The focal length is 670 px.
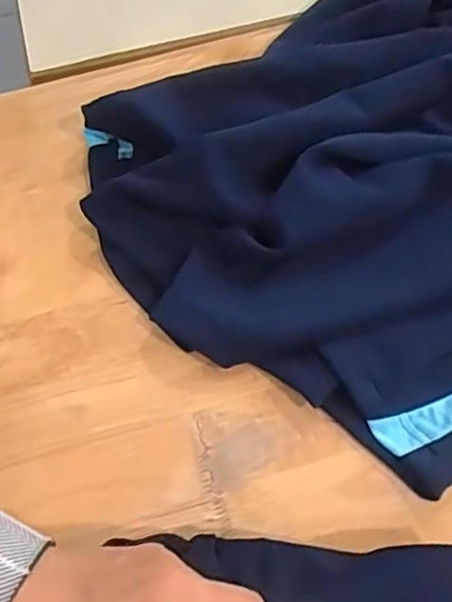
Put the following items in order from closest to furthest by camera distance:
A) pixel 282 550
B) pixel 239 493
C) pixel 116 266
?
1. pixel 282 550
2. pixel 239 493
3. pixel 116 266

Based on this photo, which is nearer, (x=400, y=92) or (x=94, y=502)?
(x=94, y=502)

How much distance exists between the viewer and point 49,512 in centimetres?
39.9

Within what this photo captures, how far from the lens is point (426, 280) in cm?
44.0

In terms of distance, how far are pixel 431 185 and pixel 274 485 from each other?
0.225 meters

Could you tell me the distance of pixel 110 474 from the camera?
1.347 feet

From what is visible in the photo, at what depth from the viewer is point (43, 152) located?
1.661 feet

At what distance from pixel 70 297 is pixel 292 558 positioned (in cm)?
21.9

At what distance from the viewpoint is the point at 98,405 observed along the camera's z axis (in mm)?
427

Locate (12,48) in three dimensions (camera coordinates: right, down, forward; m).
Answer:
(-0.507, -0.602, 1.519)

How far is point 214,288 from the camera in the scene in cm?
44.0

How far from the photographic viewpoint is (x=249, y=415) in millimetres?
426

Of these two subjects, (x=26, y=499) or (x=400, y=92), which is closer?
(x=26, y=499)

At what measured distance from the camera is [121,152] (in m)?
0.503

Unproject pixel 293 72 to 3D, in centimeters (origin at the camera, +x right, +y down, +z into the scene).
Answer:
(5.1, -17.5, 49.8)

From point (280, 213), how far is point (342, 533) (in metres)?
0.201

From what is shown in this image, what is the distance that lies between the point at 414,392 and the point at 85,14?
641 mm

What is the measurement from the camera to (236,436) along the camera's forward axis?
1.379 ft

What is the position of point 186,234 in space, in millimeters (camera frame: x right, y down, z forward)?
(-27, -46, 449)

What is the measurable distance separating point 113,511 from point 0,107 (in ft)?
1.079

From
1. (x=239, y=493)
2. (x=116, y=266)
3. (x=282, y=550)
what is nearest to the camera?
(x=282, y=550)

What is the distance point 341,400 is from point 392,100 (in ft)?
0.764

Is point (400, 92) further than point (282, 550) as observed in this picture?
Yes
